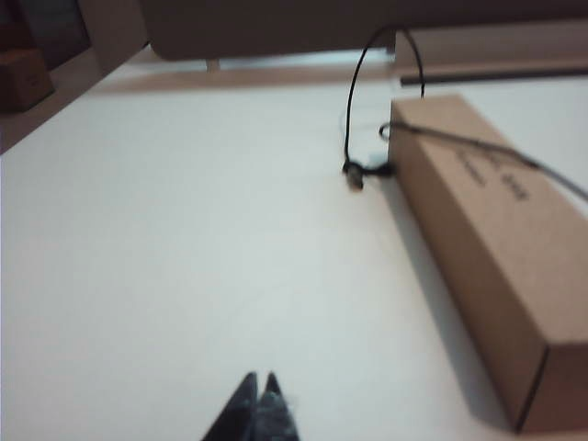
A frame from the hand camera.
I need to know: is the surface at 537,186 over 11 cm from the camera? yes
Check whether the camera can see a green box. no
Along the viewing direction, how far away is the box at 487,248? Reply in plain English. It's about 22.6 cm away.
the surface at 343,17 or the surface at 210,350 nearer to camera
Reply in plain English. It's the surface at 210,350.
